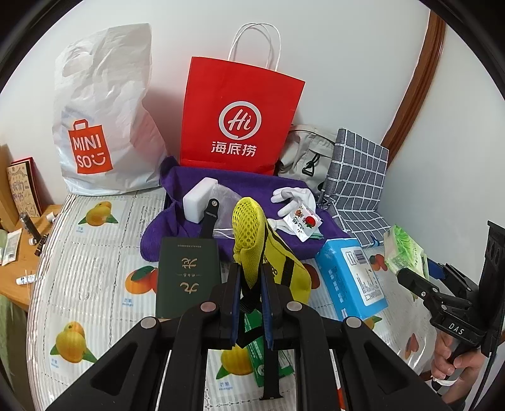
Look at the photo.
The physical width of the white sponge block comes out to 0.04 m.
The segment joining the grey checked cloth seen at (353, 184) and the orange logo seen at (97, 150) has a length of 0.57 m.
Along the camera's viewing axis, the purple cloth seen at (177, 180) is 0.38 m out.
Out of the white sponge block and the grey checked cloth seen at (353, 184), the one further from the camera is the grey checked cloth.
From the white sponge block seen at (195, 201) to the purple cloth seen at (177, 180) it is 0.11 m.
